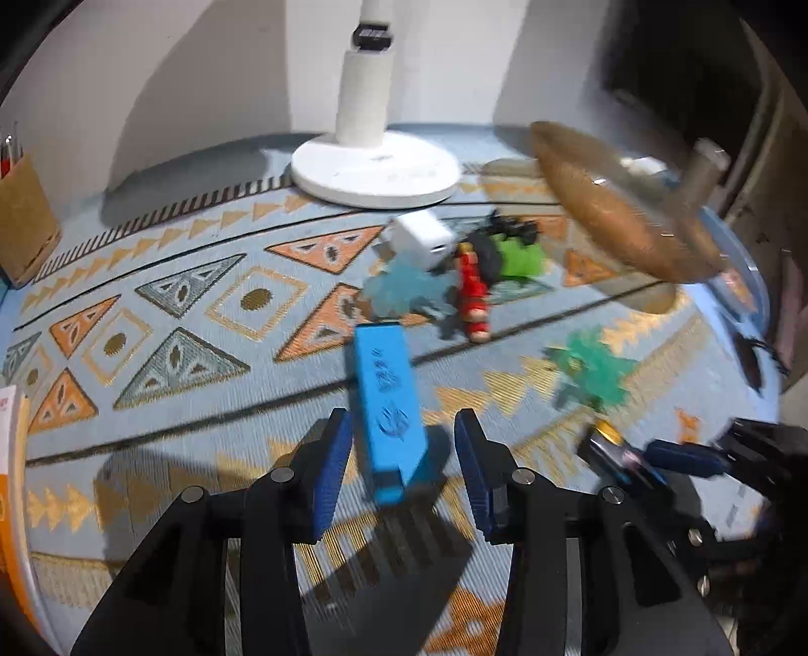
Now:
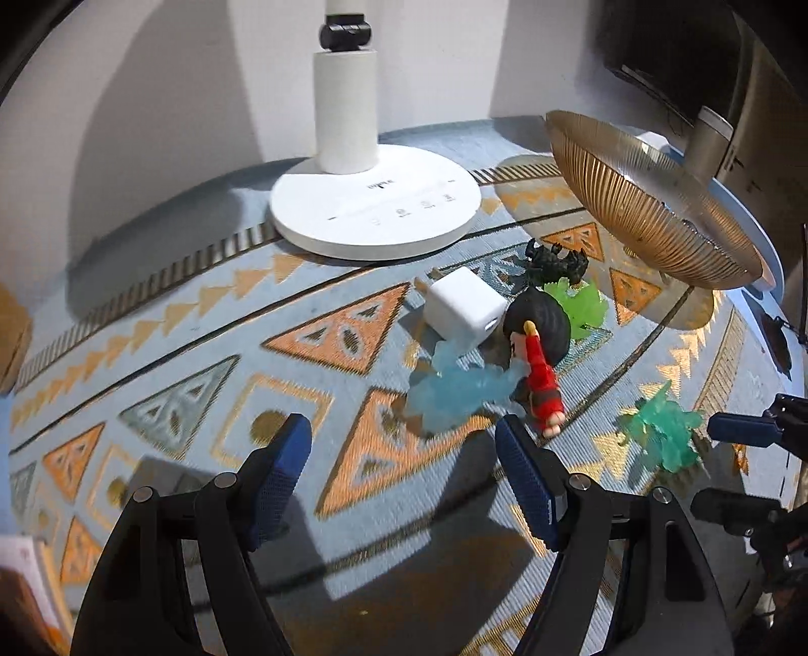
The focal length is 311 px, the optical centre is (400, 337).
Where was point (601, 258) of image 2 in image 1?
[560, 240]
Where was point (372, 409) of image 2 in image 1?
[336, 296]
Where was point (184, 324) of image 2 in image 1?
[206, 232]
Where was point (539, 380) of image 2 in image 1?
[469, 288]
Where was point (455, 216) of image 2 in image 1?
[433, 185]
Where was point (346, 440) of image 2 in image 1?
[311, 313]
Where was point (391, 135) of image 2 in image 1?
[400, 127]
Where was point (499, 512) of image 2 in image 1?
[423, 387]
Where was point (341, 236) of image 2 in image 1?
[341, 186]
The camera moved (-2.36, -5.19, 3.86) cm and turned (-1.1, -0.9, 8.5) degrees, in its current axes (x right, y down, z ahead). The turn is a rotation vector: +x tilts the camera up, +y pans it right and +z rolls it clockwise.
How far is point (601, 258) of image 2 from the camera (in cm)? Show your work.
Same point in image 1: (560, 240)
Lens distortion: too large to triangulate
Depth by eye ≈ 20.2 cm
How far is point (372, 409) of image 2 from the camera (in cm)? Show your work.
Same point in image 1: (336, 296)
Lens distortion: small
Corrected for the turn = (336, 296) rotated by (1.1, 0.9, -8.5) degrees = (335, 300)
Disparity in y = 300 − 409 = -109 px
Pixels from centre = 300 − 337 = -37 px
Depth = (focal length × move down − pixels from centre × move ahead) ÷ disparity = (311 × (-5.19) − (-37) × 3.86) ÷ (-109) = (-1614.09 − (-142.82)) ÷ (-109) = -1471.27 ÷ (-109) = 13.5 cm
